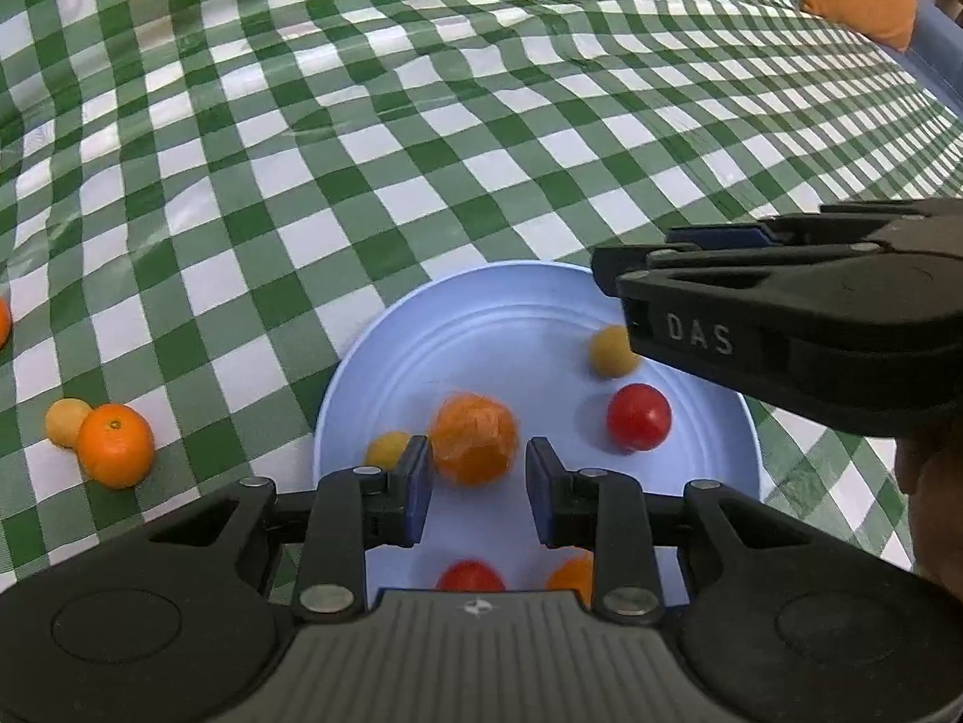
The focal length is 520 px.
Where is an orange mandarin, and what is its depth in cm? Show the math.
Position in the image: (473, 438)
Opposite edges: (458, 484), (487, 397)
Span in the image = sqrt((487 - 458)**2 + (484 - 397)**2) = 92 px
Actual span ~ 3.8 cm
Depth = focal length * actual span / span in the image = 520 * 3.8 / 92 = 21.5 cm
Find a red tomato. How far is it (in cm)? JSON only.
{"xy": [472, 576], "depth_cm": 18.1}
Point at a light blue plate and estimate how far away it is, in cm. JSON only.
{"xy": [496, 312], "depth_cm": 25.9}
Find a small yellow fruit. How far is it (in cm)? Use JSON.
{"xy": [68, 421], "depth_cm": 18.4}
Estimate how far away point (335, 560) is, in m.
0.069
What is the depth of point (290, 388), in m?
0.236
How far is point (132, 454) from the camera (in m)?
0.185
